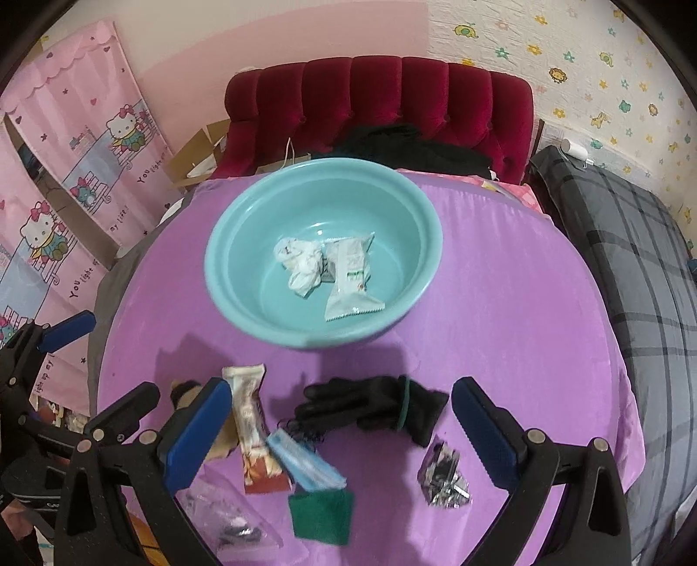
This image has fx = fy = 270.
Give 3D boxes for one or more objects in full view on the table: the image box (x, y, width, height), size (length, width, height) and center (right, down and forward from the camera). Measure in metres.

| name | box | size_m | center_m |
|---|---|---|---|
| crumpled silver foil wrapper | [417, 438, 54, 70] | [0.083, 0.042, 0.040] | [0.093, 0.191, 0.202] |
| blue face mask | [266, 428, 81, 64] | [0.082, 0.041, 0.049] | [-0.041, 0.181, 0.222] |
| black glove | [295, 375, 154, 73] | [0.146, 0.066, 0.047] | [0.023, 0.126, 0.248] |

